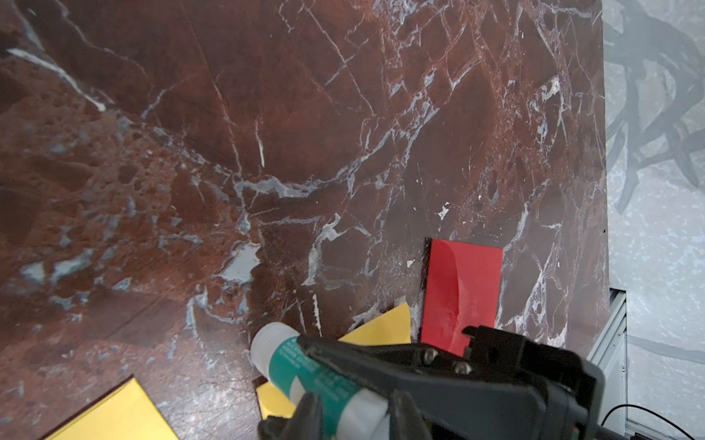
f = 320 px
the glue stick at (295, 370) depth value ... 0.124 metres
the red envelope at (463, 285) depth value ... 0.261 metres
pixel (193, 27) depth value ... 0.137 metres
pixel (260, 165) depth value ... 0.156 metres
